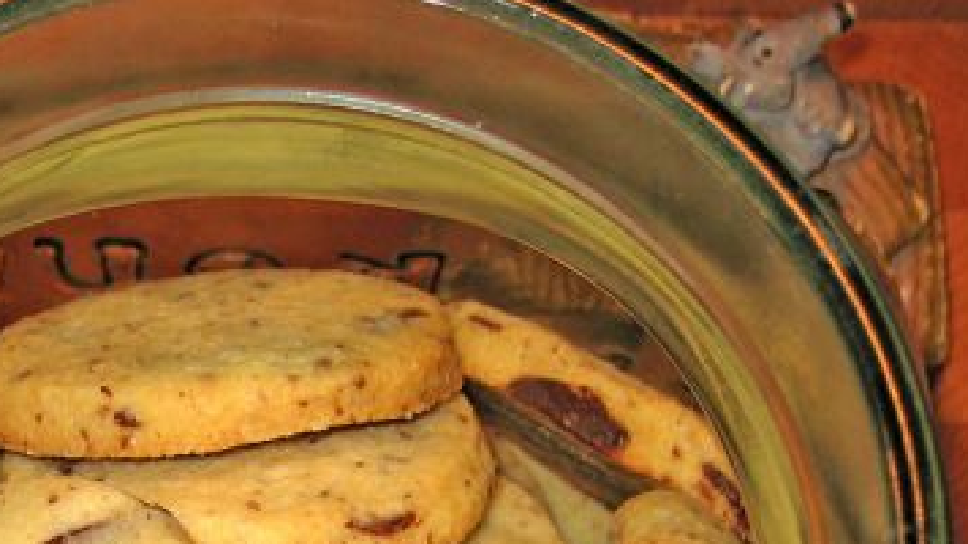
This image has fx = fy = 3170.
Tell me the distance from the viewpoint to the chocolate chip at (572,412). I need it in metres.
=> 0.382 metres.
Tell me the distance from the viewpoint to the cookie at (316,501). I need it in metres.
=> 0.362 metres.
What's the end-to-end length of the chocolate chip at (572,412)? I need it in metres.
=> 0.016 metres.
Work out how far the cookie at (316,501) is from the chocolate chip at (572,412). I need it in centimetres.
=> 3.9 centimetres.
